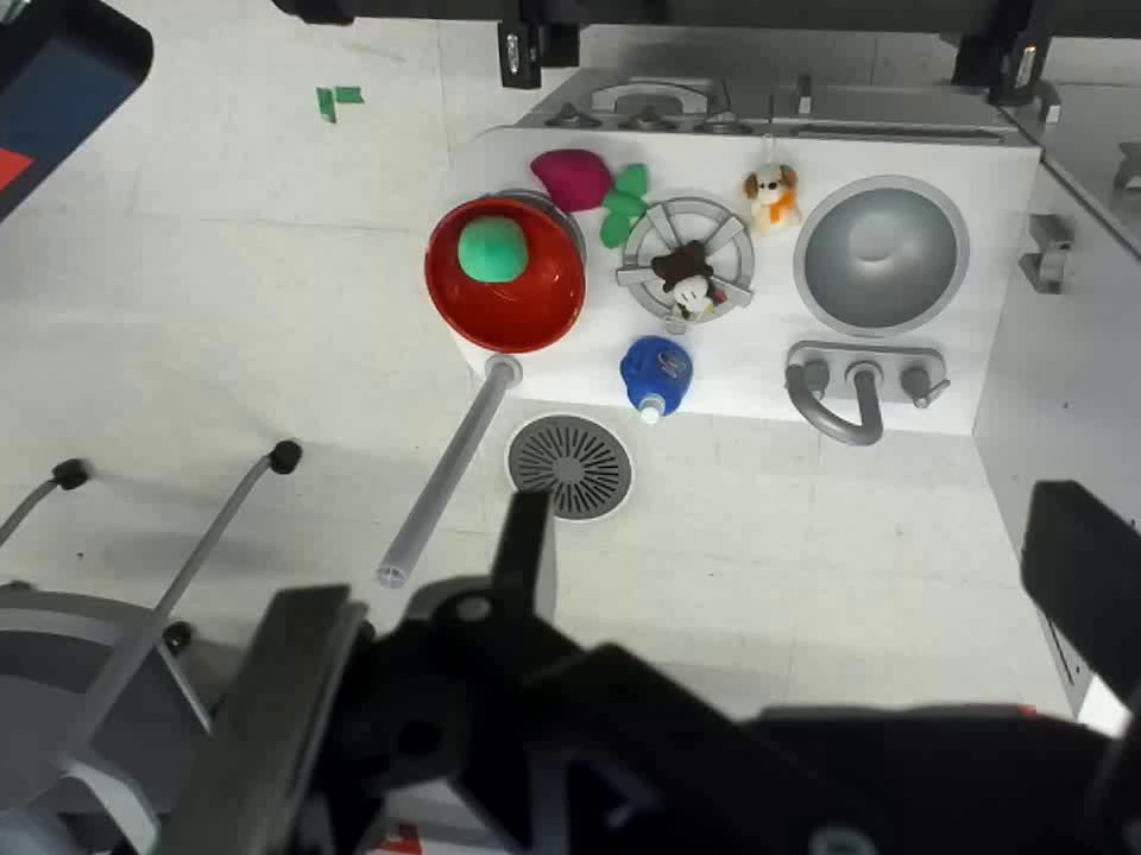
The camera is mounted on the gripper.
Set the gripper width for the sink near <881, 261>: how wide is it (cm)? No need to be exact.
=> 15 centimeters
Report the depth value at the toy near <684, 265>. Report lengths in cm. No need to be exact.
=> 86 centimeters
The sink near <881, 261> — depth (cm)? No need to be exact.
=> 86 centimeters
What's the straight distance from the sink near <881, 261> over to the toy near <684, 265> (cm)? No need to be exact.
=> 20 centimeters
